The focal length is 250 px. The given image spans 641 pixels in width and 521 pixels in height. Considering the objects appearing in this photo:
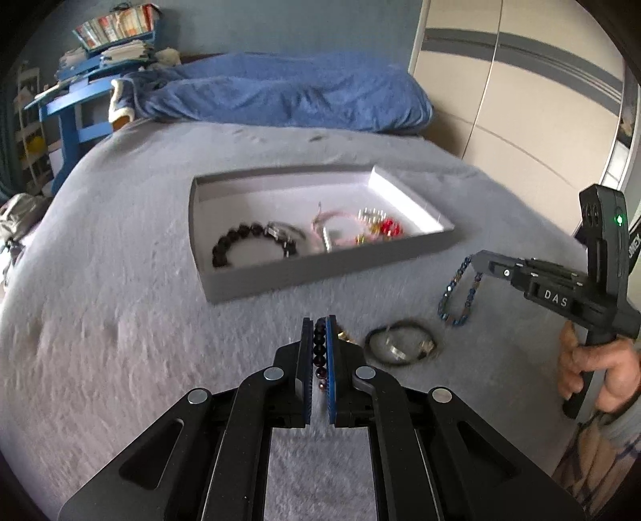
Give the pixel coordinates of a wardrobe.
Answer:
(521, 100)

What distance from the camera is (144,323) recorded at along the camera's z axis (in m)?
0.16

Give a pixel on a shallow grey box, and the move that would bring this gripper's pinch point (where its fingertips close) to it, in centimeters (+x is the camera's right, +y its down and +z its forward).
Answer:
[281, 277], offset (-3.2, -2.5, 6.7)

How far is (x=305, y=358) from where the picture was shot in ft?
0.29

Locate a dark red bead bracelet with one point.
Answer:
(319, 345)

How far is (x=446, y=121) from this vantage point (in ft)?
4.50

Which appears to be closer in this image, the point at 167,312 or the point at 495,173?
the point at 167,312

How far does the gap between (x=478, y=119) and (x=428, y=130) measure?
1.575ft

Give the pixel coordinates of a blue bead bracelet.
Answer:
[455, 297]

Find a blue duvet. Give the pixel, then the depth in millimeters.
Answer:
[281,92], 775 millimeters

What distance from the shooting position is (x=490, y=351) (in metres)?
0.18

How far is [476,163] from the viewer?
4.101ft

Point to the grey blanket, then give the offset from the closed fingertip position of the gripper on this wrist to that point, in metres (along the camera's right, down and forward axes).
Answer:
(120, 281), offset (-0.192, -0.020, 0.049)

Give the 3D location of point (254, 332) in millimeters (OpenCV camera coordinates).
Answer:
(-49, 50, 175)

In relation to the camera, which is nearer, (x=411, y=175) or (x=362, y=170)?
(x=362, y=170)

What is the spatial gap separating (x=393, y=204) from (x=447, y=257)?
12.8 centimetres

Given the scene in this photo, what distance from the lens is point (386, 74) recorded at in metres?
0.85

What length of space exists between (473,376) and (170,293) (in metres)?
0.27

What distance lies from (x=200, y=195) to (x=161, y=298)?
171 mm

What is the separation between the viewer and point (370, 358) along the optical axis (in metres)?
0.17

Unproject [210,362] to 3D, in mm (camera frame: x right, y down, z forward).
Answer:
(-76, 67, 150)

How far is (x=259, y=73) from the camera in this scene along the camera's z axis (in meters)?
0.82
